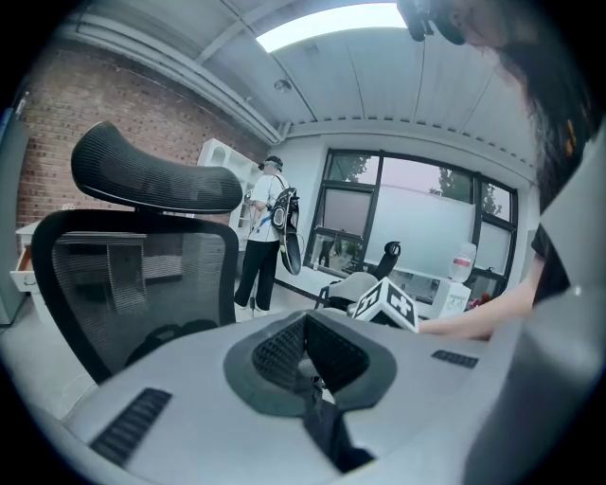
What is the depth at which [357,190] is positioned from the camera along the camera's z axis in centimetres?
208.6

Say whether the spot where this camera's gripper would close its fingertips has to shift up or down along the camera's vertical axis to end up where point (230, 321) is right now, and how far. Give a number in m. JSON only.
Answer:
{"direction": "down", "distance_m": 0.225}

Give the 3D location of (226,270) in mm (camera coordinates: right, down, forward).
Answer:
(-258, 99, 440)

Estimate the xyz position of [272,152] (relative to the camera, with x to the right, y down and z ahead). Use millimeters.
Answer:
(-599, -1694, 2434)

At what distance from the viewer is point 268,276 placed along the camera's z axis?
1.44 m

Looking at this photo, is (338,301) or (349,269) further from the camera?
(349,269)

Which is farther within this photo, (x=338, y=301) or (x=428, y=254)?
(x=428, y=254)

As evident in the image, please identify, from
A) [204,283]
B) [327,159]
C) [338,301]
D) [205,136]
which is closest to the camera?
[204,283]

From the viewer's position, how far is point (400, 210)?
73.16 inches

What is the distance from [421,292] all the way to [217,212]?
2.63 m

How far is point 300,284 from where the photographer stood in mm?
2274

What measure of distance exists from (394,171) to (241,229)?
2.58 meters

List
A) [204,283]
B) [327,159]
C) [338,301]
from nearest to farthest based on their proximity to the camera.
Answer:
1. [204,283]
2. [338,301]
3. [327,159]

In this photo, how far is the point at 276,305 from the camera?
1.75 m

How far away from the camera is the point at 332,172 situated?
7.513 ft

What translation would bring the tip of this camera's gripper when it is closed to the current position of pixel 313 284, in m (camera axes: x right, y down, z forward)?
(0.153, 0.641, 2.090)

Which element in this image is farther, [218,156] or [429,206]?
[429,206]

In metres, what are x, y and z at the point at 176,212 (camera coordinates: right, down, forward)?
(-0.254, -0.056, 0.227)

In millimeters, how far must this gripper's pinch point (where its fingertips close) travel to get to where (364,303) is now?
108

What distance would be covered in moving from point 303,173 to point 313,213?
2.212ft

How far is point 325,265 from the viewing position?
2.35 m

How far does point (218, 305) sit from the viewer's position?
1.326 feet

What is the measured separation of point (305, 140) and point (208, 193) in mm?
2497

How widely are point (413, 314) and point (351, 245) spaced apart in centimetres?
210.5

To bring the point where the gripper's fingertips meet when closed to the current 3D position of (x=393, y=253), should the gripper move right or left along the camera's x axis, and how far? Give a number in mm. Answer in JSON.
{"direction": "right", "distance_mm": 924}

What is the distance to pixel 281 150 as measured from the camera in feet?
7.71

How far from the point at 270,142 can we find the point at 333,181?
54.37 inches
